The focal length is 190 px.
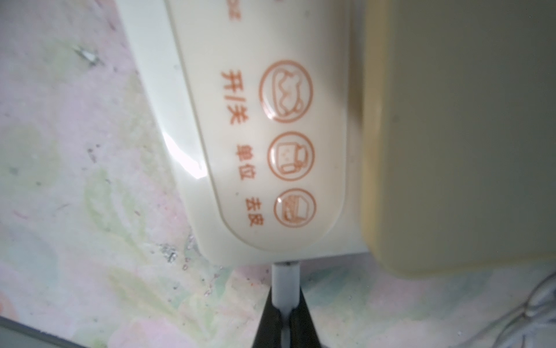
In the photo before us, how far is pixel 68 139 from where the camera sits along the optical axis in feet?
0.218

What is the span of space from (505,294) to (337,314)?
9.5cm

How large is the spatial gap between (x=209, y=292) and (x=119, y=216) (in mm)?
53

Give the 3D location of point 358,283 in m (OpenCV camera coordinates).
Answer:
(0.040, 0.049, 0.100)

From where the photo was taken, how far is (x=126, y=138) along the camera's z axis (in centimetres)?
6.7

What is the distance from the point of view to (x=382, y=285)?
102 mm

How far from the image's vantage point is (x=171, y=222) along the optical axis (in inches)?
3.20

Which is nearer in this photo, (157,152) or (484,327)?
(157,152)

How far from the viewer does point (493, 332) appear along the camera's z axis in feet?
0.407

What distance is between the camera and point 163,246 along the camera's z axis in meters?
0.086

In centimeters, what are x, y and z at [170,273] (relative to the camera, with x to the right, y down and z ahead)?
(-5.2, 4.1, 9.3)

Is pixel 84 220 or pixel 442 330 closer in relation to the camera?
pixel 84 220

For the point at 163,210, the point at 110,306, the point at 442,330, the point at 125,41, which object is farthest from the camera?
the point at 442,330

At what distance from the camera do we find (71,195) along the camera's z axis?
2.95 inches

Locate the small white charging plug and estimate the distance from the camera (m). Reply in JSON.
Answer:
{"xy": [285, 280], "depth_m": 0.075}

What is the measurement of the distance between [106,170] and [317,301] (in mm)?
110

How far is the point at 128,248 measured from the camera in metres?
0.086
